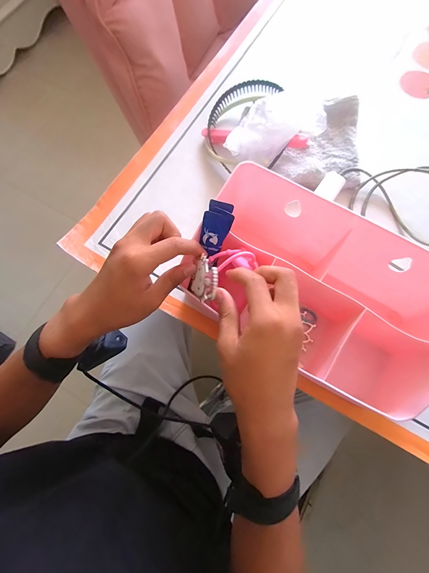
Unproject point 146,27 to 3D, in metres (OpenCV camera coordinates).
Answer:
(-0.123, -0.465, 0.469)

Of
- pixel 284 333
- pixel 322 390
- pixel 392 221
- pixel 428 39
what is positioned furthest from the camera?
pixel 428 39

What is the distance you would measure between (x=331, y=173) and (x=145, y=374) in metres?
0.438

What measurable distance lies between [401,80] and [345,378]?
525 mm

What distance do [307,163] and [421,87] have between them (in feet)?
0.953

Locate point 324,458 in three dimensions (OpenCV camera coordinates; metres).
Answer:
(0.226, 0.352, 0.534)

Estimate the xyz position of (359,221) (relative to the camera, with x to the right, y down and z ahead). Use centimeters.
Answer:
(14.5, -6.5, 26.1)

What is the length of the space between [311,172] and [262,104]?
10.9 centimetres

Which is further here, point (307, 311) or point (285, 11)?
point (285, 11)

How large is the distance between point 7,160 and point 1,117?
277 mm

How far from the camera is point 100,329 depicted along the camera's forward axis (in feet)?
0.813

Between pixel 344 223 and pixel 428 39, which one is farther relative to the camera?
pixel 428 39

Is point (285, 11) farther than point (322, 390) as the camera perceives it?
Yes

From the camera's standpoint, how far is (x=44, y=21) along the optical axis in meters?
1.416

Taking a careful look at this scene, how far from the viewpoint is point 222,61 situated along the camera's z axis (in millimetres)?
455

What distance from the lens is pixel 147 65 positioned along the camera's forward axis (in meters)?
0.505

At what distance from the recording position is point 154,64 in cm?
51.0

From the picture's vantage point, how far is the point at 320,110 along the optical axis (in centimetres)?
32.8

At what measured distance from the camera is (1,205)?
1.339 metres

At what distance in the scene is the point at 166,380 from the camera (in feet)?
1.588

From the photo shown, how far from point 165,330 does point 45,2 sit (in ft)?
6.499

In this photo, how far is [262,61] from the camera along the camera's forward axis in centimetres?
47.1

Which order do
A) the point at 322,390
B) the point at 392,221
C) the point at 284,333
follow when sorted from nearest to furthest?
1. the point at 284,333
2. the point at 322,390
3. the point at 392,221
